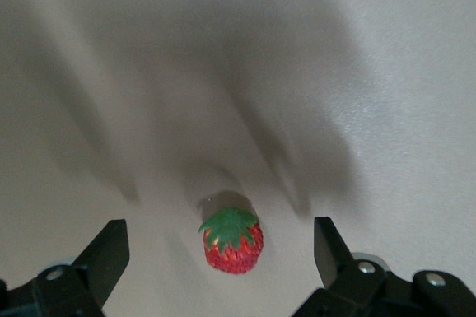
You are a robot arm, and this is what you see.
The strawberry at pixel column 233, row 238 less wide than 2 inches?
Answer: Yes
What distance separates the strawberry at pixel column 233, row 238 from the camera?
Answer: 5.7 inches
